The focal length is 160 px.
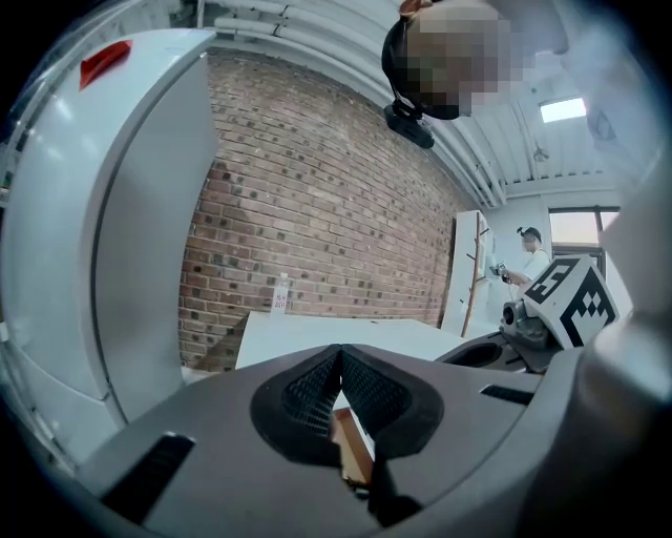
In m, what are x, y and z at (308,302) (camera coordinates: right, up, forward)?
(-0.157, -0.183, 0.863)

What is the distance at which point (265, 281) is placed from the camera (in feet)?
2.47

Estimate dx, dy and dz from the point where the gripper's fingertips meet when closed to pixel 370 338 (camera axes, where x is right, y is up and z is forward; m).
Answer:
(0.152, -0.278, 0.600)

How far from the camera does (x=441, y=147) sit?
126.9 cm

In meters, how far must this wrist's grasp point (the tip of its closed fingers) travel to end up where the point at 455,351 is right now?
0.14

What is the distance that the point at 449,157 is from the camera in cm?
133.6

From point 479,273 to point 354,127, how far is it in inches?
68.58

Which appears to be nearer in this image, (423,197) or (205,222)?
(205,222)

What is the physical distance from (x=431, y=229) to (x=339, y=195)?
0.96m

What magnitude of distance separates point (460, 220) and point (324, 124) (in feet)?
5.28

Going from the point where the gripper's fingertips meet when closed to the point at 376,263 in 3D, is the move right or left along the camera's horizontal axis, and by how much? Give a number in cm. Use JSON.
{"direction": "right", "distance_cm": 26.3}

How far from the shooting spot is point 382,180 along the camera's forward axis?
1.04m

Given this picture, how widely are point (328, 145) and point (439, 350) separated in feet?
4.28

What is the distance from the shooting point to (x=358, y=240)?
978 mm

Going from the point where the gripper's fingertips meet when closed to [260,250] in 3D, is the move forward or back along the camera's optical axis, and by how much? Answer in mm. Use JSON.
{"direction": "forward", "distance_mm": 625}

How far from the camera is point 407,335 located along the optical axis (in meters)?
0.83

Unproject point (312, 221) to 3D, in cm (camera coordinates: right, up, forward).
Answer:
(-13.1, 26.4, 83.9)

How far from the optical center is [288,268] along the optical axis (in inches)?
31.56

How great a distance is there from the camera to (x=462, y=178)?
163.0cm

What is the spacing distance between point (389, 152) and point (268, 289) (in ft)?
4.30

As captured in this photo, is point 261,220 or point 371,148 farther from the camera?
point 371,148

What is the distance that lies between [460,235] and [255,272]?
1882 mm

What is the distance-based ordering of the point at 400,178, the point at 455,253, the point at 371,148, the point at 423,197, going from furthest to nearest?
the point at 455,253, the point at 423,197, the point at 400,178, the point at 371,148

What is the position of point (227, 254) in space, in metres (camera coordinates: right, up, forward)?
(-0.517, 0.069, 0.665)

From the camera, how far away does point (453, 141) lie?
1113 mm

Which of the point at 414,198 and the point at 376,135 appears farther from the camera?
the point at 414,198

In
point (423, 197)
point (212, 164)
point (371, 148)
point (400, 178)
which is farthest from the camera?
point (423, 197)
